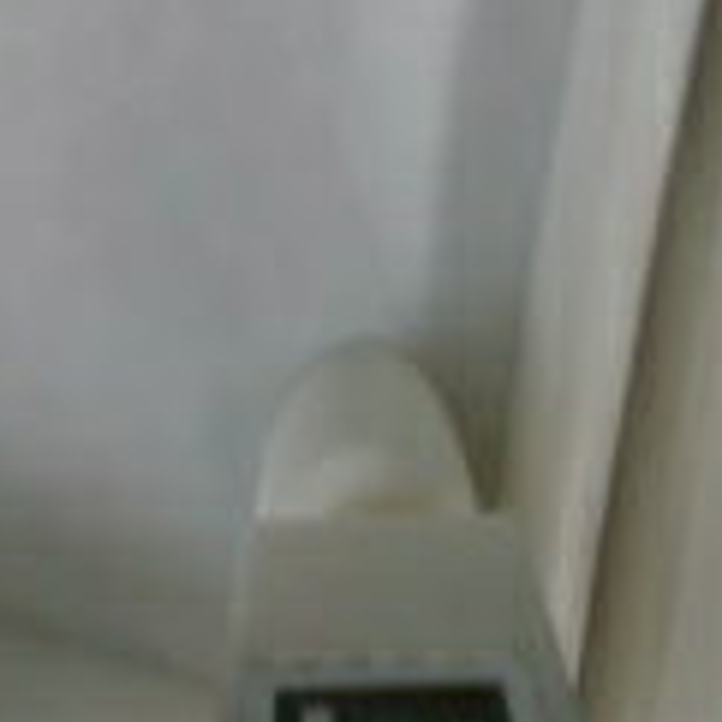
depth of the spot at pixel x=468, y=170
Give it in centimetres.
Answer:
Somewhere near 13.8 centimetres.
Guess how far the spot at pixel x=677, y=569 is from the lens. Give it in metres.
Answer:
Maybe 0.120 metres.
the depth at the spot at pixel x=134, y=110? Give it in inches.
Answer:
Looks like 5.3 inches.
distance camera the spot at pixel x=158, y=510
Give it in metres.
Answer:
Around 0.144 metres.
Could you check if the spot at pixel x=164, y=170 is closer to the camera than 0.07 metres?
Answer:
Nope
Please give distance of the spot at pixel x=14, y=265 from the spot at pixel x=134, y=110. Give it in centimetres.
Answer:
Looks like 2.2 centimetres.
